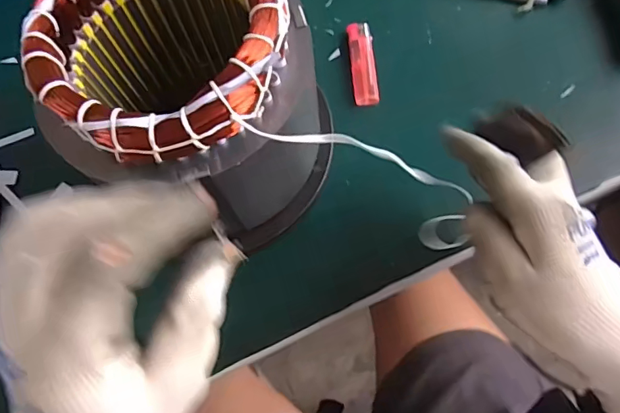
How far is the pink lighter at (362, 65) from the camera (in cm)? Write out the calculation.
Endpoints: (357, 23), (368, 107)
True size ≈ 7.3 cm
Size in the image = √((368 - 357)² + (107 - 23)²) = 85 px
Focal length ≈ 490 px
Depth = focal length · true size / size in the image = 490 · 7.3 / 85 = 42.1 cm
